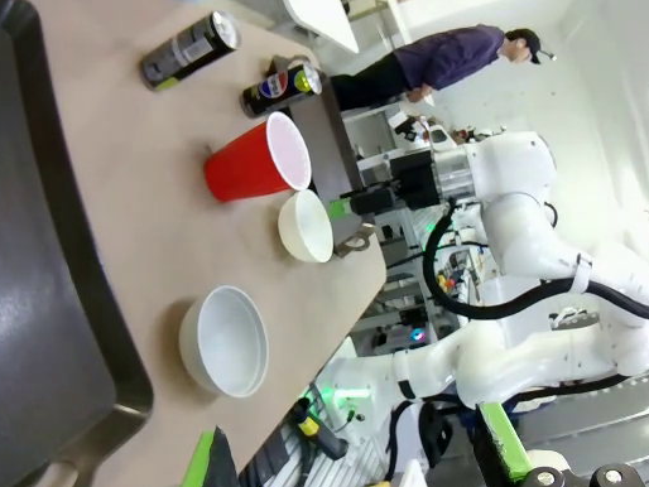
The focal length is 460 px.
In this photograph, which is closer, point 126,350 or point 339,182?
point 126,350

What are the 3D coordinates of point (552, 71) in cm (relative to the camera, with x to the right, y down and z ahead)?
(228.8, -174.8, 400.2)

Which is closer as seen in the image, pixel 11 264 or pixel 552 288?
pixel 11 264

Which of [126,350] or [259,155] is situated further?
[259,155]

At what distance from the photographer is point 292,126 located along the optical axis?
1.728 ft

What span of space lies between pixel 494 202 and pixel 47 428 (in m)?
0.606

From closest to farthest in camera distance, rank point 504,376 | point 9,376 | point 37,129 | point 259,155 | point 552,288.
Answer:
point 9,376, point 37,129, point 259,155, point 552,288, point 504,376

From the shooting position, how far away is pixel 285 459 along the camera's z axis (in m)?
0.785

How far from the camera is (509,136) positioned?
0.613 metres

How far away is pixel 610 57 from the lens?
3.252 metres

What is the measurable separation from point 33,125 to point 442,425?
2602 millimetres

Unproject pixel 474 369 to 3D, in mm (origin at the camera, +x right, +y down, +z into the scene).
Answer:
(298, 250, 856)

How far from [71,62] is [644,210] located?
15.034 feet

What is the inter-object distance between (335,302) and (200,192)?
0.352 metres

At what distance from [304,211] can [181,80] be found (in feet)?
0.850

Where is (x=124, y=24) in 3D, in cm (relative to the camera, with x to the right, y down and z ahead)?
(-22.0, -24.0, 42.9)

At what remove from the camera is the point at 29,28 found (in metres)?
0.301

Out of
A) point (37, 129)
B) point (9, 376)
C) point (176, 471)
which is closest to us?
point (9, 376)

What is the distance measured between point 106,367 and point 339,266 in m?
0.530

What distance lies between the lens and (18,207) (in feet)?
0.965

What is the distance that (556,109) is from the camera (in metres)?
4.076

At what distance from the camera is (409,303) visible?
8.868 ft

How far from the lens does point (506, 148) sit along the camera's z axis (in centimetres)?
60.7
